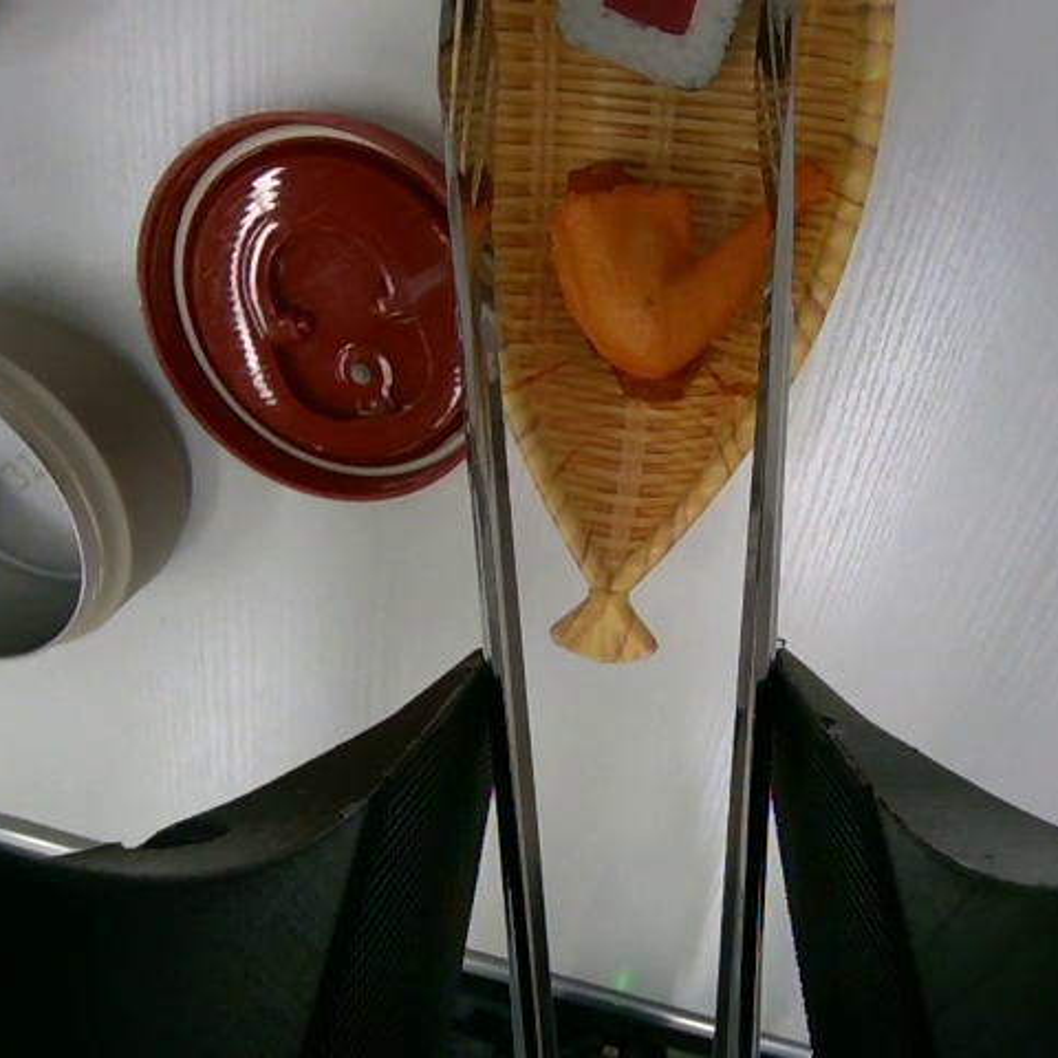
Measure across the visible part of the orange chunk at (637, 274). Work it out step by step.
Actual size: about 5.2 cm
Edges: (551, 248), (744, 306)
Apparent size = sqrt((744 - 551)^2 + (306 - 248)^2) = 202 px
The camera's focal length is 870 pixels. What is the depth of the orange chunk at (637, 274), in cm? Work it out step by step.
Distance = focal length * actual size / apparent size = 870 * 5.2 / 202 = 22.4 cm
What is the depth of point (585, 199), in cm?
21.4
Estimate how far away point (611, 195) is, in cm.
21.5
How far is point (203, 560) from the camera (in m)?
0.328
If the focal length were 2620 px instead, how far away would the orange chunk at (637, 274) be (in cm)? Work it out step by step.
Distance = focal length * actual size / apparent size = 2620 * 5.2 / 202 = 67.4 cm
